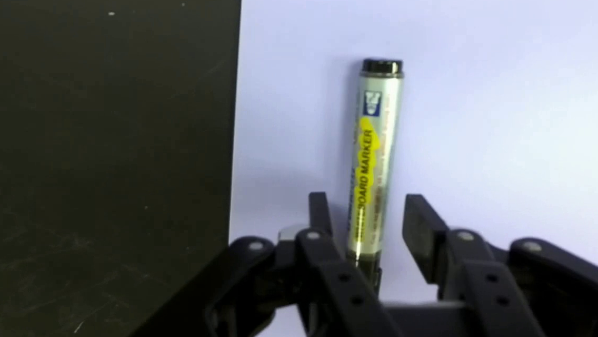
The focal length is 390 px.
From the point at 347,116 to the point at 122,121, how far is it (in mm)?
100

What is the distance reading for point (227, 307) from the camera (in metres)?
0.10

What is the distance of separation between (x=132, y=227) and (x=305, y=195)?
0.279 feet

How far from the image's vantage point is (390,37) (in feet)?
0.56

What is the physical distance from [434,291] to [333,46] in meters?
0.15

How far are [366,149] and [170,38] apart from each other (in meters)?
0.10

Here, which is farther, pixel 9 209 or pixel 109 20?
pixel 9 209

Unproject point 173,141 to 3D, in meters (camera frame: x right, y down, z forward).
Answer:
(-0.057, -0.012, 0.175)

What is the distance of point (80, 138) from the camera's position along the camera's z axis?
0.560ft

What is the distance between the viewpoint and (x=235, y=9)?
160 mm

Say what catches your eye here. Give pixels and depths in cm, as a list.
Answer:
- white paper (512,116): 18.9 cm
- marker (376,142): 17.1 cm

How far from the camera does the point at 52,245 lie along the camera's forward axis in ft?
0.61

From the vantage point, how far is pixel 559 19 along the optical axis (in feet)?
0.58

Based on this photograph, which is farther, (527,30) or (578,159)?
(578,159)

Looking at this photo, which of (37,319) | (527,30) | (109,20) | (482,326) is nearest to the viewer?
(482,326)

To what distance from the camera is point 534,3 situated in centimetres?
17.3

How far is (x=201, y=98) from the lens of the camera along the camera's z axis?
0.17 meters

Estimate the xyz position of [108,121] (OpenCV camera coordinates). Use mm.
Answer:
(-83, -21, 169)
